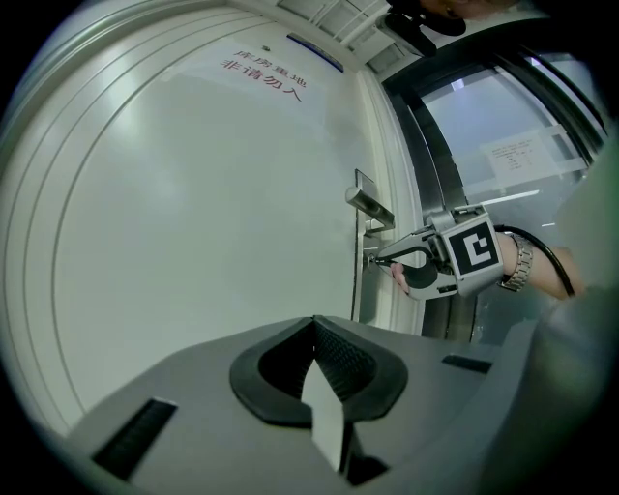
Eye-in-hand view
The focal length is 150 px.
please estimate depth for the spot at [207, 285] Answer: 13.0 centimetres.
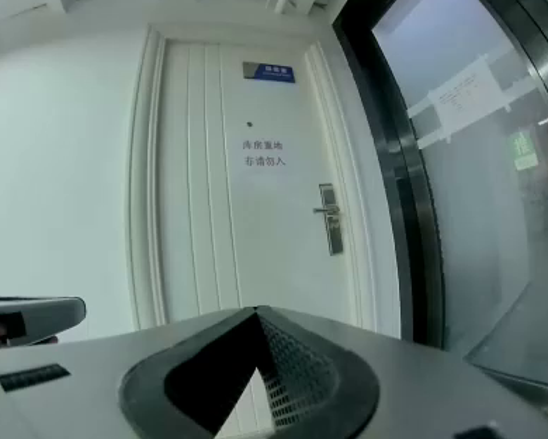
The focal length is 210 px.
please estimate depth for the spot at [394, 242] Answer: 105.8 centimetres.
